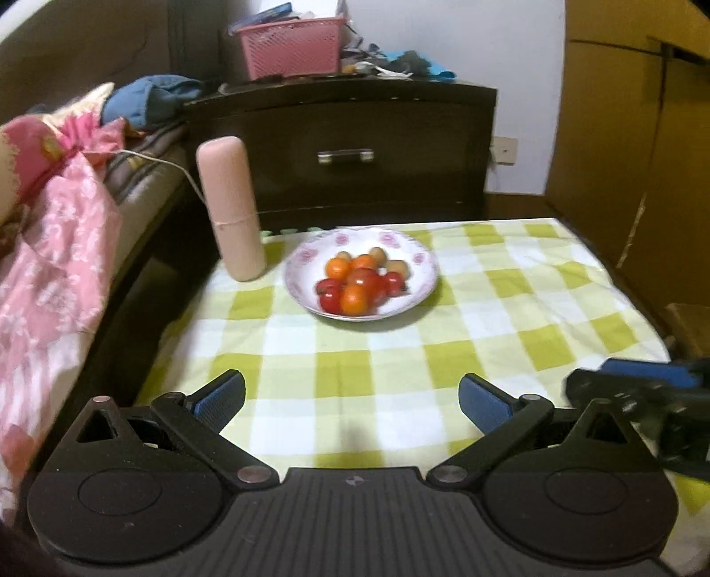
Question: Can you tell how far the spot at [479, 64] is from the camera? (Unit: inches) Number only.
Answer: 28.8

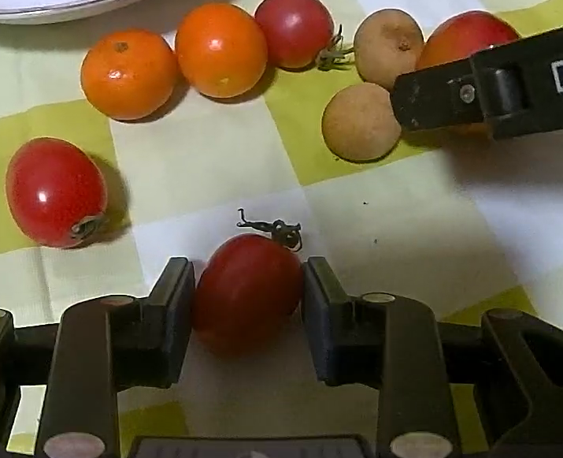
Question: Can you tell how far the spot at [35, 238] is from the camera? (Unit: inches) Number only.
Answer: 6.3

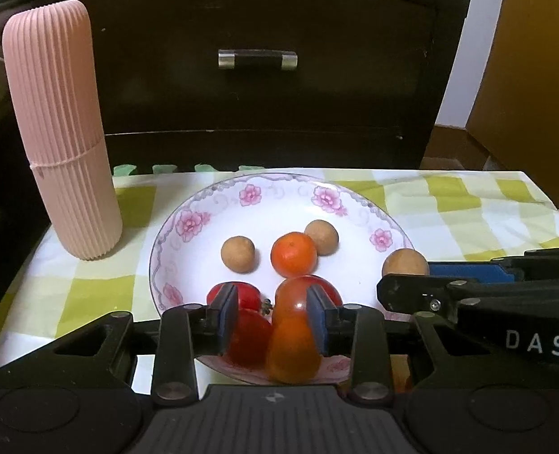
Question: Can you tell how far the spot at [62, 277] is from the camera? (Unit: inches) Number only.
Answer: 8.7

